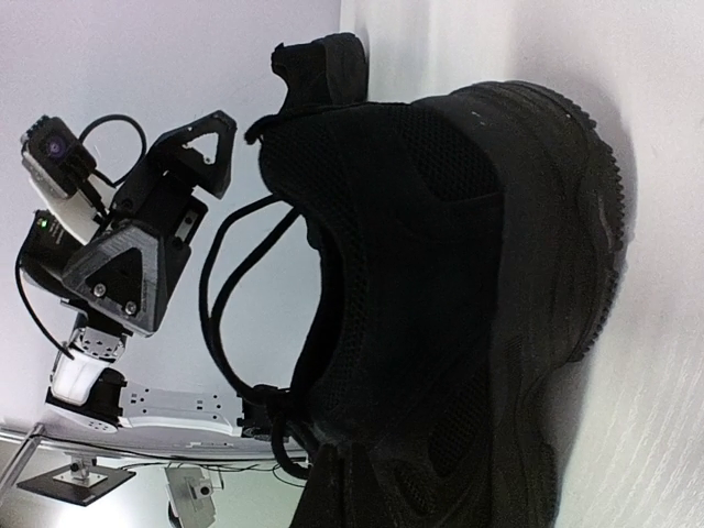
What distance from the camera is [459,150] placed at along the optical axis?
0.095 metres

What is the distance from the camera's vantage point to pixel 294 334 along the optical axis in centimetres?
76.5

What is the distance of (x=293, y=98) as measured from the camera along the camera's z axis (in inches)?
16.51

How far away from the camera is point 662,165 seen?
0.271 ft

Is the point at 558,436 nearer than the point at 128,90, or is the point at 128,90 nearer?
the point at 558,436

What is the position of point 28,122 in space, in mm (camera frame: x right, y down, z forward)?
(-628, -282, 533)

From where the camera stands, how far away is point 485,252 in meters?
0.094

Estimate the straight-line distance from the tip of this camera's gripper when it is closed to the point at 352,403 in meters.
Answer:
0.017

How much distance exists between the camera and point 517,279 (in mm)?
96

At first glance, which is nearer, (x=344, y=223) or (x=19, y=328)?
(x=344, y=223)

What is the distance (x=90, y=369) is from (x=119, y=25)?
0.617 m

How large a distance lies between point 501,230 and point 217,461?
911 millimetres

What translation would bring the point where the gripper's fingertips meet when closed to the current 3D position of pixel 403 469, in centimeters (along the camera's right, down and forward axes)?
(1.6, 1.4, 1.4)

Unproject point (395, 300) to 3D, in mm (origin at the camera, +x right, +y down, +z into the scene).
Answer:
(13, 9, 97)

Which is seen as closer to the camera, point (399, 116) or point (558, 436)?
point (399, 116)

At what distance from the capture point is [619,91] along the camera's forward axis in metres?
0.095

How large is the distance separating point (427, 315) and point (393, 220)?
0.087 feet

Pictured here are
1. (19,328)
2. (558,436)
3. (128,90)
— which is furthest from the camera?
(19,328)

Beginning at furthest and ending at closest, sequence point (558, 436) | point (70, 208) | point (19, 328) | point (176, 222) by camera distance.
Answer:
1. point (19, 328)
2. point (176, 222)
3. point (70, 208)
4. point (558, 436)

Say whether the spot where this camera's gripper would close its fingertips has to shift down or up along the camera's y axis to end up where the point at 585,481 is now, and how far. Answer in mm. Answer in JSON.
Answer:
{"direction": "down", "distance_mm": 30}

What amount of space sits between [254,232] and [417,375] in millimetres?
619

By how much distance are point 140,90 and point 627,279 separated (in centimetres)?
74.3

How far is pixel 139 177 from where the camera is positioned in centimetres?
23.3

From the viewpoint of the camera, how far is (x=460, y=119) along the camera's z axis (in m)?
0.098

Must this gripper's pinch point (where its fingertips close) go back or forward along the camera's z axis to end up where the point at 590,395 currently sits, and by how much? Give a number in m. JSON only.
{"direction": "forward", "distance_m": 0.019}

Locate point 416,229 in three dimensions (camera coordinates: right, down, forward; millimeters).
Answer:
(18, -9, 94)

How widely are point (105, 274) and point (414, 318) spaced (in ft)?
0.573
